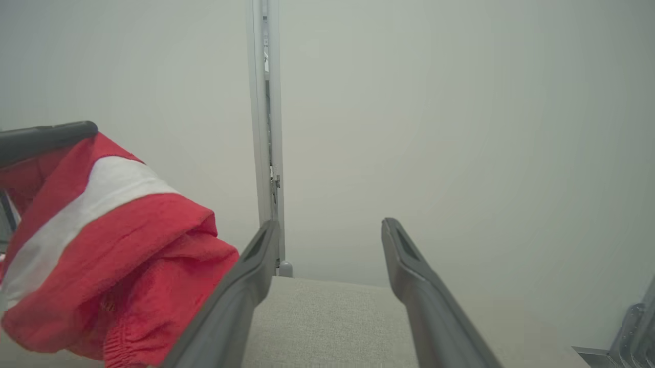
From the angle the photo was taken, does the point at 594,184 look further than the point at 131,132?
No

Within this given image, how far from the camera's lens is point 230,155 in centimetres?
67.2

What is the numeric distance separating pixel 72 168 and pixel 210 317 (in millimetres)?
167

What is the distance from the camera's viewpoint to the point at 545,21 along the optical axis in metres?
0.49

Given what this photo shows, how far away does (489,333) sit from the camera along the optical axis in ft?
1.10

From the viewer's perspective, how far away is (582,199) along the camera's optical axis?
1.870 feet

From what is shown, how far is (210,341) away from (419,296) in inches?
2.18

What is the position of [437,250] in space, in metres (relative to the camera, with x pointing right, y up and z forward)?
(0.289, -0.122, 0.660)

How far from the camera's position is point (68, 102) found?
0.70 meters

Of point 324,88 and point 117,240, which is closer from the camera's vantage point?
point 117,240

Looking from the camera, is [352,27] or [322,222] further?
[322,222]

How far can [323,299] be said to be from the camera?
0.40 meters

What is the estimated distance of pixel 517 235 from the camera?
0.62m

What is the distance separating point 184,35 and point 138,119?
0.26 metres

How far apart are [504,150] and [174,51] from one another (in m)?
0.83

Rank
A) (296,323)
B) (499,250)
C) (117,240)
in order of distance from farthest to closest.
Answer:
(499,250) → (296,323) → (117,240)

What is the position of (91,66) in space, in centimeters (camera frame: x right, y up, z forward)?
(-64.2, 37.5, 65.6)

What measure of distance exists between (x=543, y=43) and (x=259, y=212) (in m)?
0.76

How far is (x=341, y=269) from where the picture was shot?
0.72 metres

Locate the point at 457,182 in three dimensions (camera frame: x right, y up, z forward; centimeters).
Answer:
(31.7, 5.4, 60.8)

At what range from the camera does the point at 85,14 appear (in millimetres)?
616

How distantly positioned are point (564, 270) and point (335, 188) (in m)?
0.62

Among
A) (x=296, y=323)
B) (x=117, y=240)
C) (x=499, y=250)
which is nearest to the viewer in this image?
(x=117, y=240)
